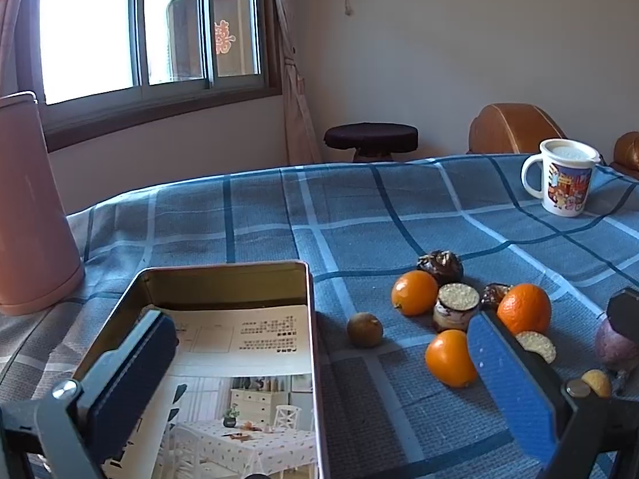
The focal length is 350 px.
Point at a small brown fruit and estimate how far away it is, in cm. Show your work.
Pixel: (364, 329)
Edge pixels: (346, 329), (383, 329)
Size in pixels = 383 - 346 = 37 px
Physical size ≈ 2.7 cm
Depth = focal length · physical size / size in pixels = 350 · 2.7 / 37 = 25.5 cm
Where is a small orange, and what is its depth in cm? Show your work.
Pixel: (415, 290)
Edge pixels: (407, 315), (422, 271)
Size in pixels = √((422 - 407)² + (315 - 271)²) = 46 px
Physical size ≈ 3.9 cm
Depth = focal length · physical size / size in pixels = 350 · 3.9 / 46 = 29.7 cm
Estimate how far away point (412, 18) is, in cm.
219.7
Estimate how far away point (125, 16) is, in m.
1.180
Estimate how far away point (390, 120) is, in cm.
253.9
